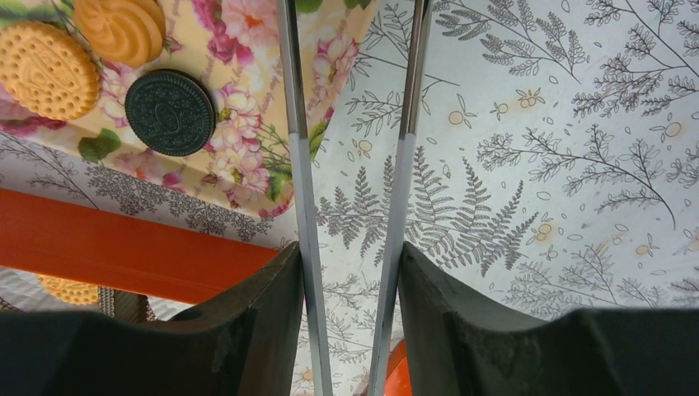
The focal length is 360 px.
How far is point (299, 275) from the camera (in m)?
0.121
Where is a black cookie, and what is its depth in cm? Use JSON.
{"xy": [171, 113], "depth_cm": 18.9}
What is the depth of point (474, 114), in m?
0.209
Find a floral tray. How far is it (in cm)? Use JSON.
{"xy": [222, 40], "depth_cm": 18.4}
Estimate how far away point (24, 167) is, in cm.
21.9
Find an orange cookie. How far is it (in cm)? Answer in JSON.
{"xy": [49, 76], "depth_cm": 18.1}
